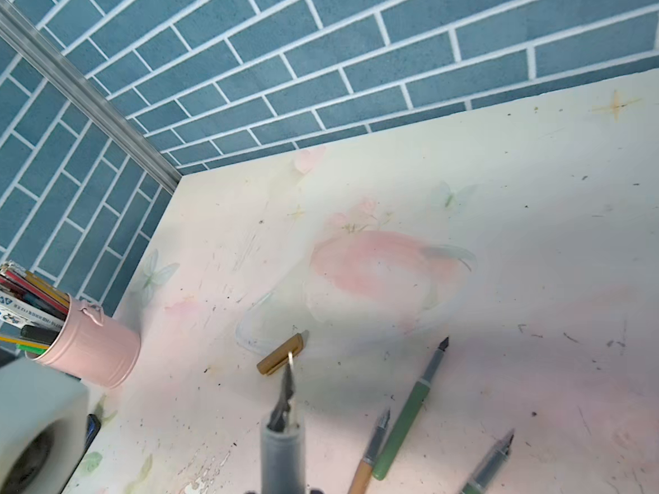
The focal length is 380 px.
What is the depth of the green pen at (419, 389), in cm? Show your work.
Real span ≈ 12.3 cm
Endpoints: (375, 478), (447, 337)
Span in the image = √((447 − 375)² + (478 − 337)²) = 158 px
Distance = focal length × real span / span in the image = 380 × 12.3 / 158 = 29.6 cm
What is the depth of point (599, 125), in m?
0.338
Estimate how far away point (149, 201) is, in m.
0.755
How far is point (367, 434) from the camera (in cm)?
32.2
